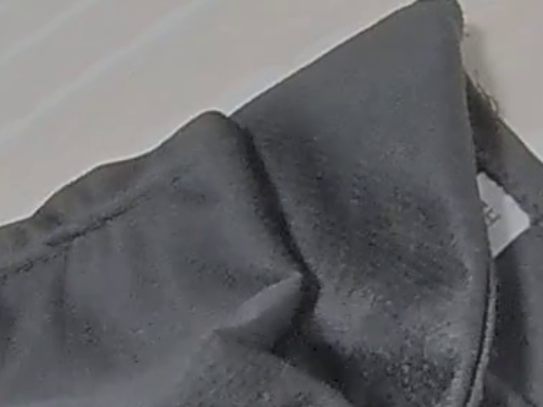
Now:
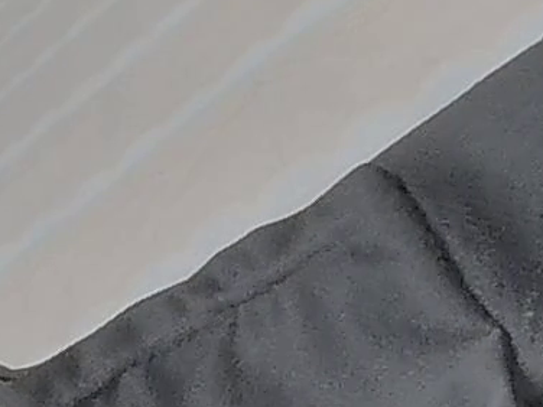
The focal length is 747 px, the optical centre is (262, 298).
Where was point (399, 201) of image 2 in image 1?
[235, 148]
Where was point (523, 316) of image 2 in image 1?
[335, 267]
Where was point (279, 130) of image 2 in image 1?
[167, 89]
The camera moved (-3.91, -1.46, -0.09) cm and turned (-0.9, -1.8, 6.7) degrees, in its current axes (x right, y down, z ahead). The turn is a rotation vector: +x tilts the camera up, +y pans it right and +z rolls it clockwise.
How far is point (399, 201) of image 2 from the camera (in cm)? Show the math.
In image 1: (235, 148)
Lens distortion: small
With the camera's turn undone = (235, 148) rotated by (0.9, 1.8, -6.7) degrees = (240, 139)
Shift in x = 240 − 399 = -159 px
Pixels from centre = 240 − 262 = -22 px
Depth = (focal length × move right − pixels from centre × move ahead) / shift = (747 × (-3.91) − (-22) × (-0.09)) / (-159) = (-2920.77 − 1.98) / (-159) = -2922.75 / (-159) = 18.4 cm
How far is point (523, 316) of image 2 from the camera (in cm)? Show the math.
In image 1: (335, 267)
Lens distortion: too large to triangulate
Depth by eye ≈ 15.6 cm
